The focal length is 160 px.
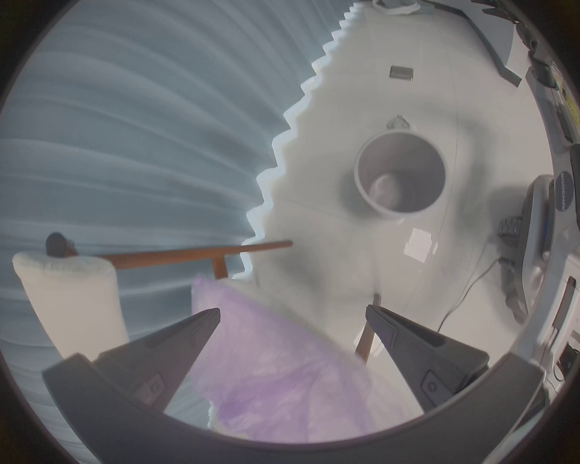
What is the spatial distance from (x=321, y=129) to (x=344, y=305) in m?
0.807

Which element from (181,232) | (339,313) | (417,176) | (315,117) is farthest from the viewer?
(315,117)

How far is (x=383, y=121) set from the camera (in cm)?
52.3

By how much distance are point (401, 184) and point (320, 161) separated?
0.360 meters

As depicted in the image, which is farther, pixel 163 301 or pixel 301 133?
pixel 301 133

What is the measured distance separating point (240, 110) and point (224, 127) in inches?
6.00

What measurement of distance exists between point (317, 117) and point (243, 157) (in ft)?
1.494

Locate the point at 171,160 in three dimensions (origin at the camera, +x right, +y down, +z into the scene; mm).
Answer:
(-351, -212, 367)

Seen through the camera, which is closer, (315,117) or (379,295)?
(379,295)

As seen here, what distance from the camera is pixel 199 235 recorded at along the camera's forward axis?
51.3cm

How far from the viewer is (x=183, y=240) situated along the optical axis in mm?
455

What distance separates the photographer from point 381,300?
1.639 feet

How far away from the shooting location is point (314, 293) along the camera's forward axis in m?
0.643

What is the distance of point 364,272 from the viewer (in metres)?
0.544

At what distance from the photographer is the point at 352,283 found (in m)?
0.562

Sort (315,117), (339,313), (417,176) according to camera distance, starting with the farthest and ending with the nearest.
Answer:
(315,117), (339,313), (417,176)

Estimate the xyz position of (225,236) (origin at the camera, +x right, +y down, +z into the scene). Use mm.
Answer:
(-266, 17, 618)

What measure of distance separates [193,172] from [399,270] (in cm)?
77.1

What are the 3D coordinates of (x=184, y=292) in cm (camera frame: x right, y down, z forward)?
(-41.6, 23.6, 52.0)

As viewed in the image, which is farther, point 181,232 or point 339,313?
point 339,313

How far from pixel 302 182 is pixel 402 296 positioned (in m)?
0.629

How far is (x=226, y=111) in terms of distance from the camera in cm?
46.9

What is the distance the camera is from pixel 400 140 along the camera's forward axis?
1.008 ft
